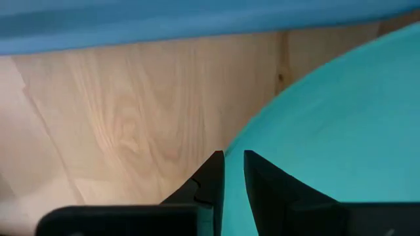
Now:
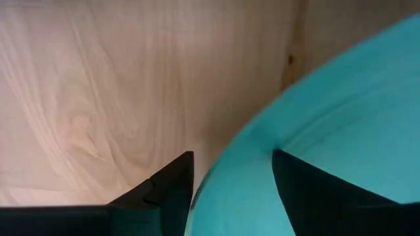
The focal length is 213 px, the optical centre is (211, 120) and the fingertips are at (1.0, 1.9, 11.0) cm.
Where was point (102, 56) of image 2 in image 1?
[145, 77]
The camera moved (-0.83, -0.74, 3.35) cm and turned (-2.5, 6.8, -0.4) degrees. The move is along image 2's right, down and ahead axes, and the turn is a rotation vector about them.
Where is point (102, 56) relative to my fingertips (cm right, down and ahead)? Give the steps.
Match in image 1: (145, 77)
Lens distortion: small
With the camera's turn undone = (145, 77) rotated by (2.5, -6.8, 0.4) degrees = (116, 64)
Parallax in x = 116 - 102 = 14 px
Pixels from centre = 116 - 211 = -95 px
Depth = (focal length * move right - pixels from centre * move ahead) / parallax = (213 * (-0.83) - (-95) * 3.35) / 14 = (-176.79 - (-318.25)) / 14 = 141.46 / 14 = 10.1 cm
Right of the camera = (x - centre x) * depth / focal length = (102 - 211) * 10.1 / 213 = -5.2 cm
Down from the camera = (y - centre y) * depth / focal length = (56 - 120) * 10.1 / 213 = -3.0 cm
Offset = (right, down, depth) - fingertips = (-5.2, -3.0, 10.1) - (1.0, 1.9, 11.0) = (-6.2, -4.9, -0.9) cm
Is that point where the fingertips would close? no
